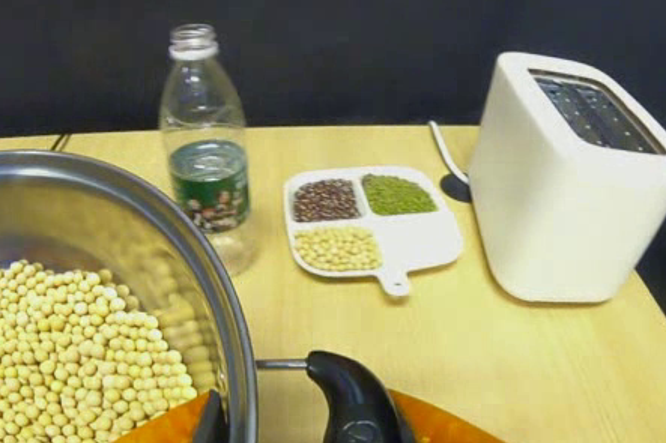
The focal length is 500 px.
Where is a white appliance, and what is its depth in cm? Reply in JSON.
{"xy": [579, 170], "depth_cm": 26.7}
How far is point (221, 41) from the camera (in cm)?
59.0
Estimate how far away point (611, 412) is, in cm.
26.7
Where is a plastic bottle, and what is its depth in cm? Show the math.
Pixel: (205, 120)
Edges: (166, 153), (244, 146)
Apparent span = √((244 − 166)² + (153 − 146)²) = 78 px
Real span ≈ 5.1 cm
Distance = focal length × real span ÷ apparent span = 500 × 5.1 ÷ 78 = 32.7 cm
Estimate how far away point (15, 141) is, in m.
0.609
